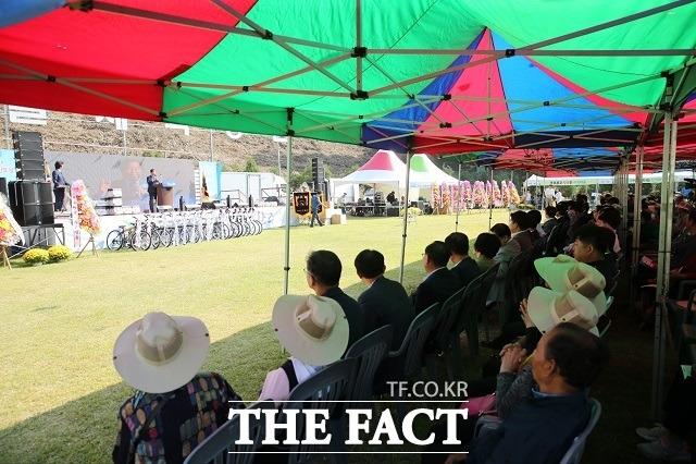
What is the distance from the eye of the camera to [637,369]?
418cm

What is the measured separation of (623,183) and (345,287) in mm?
7827

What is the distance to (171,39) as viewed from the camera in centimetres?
302

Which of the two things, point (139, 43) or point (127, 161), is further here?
point (127, 161)

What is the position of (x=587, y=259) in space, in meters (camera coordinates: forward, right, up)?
(3.63, 1.92, -0.22)

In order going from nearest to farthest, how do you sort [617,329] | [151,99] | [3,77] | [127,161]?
[3,77]
[151,99]
[617,329]
[127,161]

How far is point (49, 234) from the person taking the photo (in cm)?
1194

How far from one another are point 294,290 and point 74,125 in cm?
5914

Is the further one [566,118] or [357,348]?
[566,118]

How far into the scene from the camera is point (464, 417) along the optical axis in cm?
228

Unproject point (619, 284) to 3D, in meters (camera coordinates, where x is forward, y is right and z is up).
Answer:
(8.06, 4.81, -0.93)

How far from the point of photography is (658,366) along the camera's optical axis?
129 inches

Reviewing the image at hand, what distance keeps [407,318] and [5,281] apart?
9123 mm

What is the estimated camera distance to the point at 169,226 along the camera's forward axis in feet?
45.8

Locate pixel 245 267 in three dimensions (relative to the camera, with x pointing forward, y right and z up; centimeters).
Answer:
(1035, -234, -80)

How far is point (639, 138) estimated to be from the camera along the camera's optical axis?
604cm

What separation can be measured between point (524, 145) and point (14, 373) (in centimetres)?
709

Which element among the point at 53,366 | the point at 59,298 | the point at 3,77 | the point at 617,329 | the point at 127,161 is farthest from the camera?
the point at 127,161

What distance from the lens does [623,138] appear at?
639 cm

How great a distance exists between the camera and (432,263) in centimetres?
372

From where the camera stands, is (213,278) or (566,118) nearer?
(566,118)

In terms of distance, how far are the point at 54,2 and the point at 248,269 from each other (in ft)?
29.0

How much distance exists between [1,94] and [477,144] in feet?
19.7
